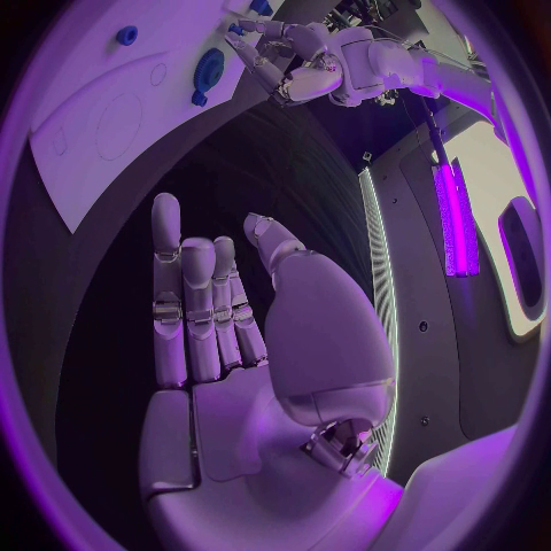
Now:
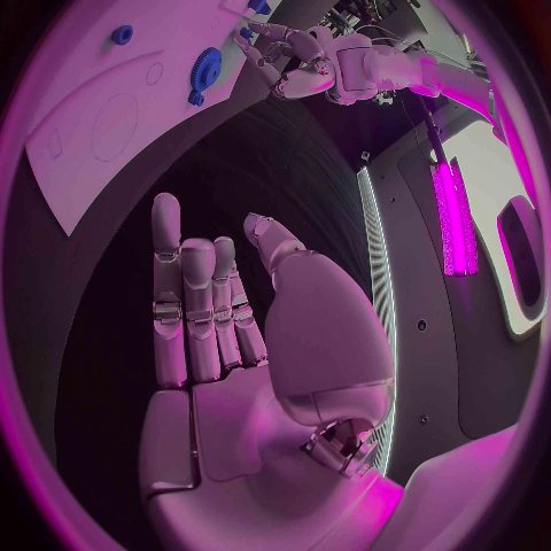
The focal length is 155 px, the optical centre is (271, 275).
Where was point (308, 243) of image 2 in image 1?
[308, 243]
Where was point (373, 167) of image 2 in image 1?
[375, 167]
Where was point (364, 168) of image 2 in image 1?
[366, 169]
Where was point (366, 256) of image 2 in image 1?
[367, 255]
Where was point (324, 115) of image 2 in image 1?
[325, 115]
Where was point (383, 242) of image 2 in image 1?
[385, 240]
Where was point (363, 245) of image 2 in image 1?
[364, 245]
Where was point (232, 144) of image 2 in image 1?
[234, 144]
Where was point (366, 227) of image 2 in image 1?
[368, 227]
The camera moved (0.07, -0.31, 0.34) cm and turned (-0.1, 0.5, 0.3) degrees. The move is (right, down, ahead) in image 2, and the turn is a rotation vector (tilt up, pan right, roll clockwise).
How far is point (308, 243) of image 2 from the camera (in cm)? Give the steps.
In image 1: (308, 243)
Lens distortion: too large to triangulate
Depth by eye ≈ 105.5 cm
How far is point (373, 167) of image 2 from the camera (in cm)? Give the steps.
In image 1: (375, 167)
Lens distortion: too large to triangulate
Depth by eye ≈ 221.3 cm
